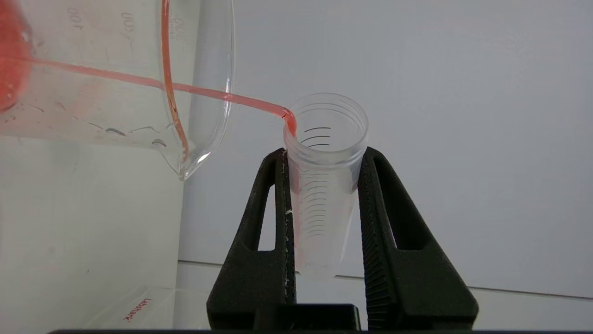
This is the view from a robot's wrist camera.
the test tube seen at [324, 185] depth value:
5.9 in.
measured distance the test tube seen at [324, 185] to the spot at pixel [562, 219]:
16.8 in.
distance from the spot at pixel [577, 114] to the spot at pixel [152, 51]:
20.3 in.
